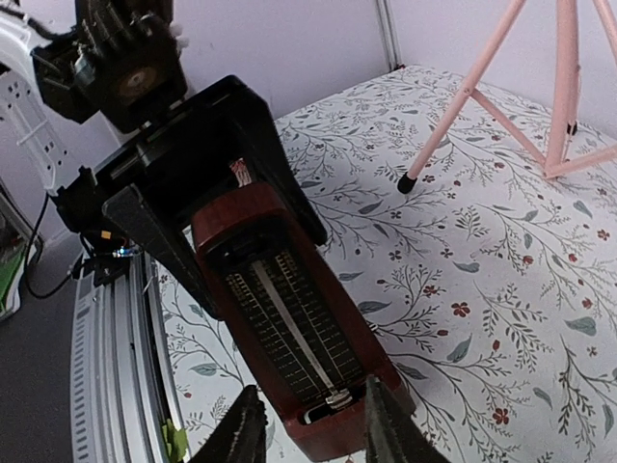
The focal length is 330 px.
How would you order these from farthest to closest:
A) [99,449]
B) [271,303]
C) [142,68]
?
[99,449] > [271,303] > [142,68]

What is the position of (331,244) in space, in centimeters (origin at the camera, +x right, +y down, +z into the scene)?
(2.5, 1.7, 37.5)

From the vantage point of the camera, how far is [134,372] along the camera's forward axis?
1.018 ft

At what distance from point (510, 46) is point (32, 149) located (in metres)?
0.810

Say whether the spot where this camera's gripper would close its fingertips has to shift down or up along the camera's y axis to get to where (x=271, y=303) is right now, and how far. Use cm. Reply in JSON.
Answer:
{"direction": "up", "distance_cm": 2.2}

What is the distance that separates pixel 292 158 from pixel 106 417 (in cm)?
46.4

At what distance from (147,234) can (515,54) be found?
0.658 m

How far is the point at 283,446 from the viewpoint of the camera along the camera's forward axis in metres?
0.226

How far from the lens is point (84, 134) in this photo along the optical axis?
573 mm

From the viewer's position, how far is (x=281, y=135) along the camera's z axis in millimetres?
622

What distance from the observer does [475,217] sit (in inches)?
13.43

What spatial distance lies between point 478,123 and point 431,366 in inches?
16.20

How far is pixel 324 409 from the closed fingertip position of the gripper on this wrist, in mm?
87

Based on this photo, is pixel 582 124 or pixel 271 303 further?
pixel 582 124

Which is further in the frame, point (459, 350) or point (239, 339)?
point (459, 350)

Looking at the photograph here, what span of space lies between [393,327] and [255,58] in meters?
0.636

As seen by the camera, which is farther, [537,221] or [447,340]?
[537,221]

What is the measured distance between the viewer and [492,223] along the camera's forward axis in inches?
12.88

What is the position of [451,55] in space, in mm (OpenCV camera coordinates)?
(320, -392, 623)

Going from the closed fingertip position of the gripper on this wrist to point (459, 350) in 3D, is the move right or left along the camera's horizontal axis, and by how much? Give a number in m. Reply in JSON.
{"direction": "right", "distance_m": 0.124}

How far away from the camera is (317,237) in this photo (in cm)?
15.8

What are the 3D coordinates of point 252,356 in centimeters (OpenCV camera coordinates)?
(-2.7, 5.9, 14.3)

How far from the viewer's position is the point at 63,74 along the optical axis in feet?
0.607

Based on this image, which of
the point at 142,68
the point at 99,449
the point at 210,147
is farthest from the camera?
the point at 99,449

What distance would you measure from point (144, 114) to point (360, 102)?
58.8 cm

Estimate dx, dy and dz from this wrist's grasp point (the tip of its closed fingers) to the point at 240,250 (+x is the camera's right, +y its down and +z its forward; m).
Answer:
(-0.026, -0.045, 0.021)

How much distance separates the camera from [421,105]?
565 mm
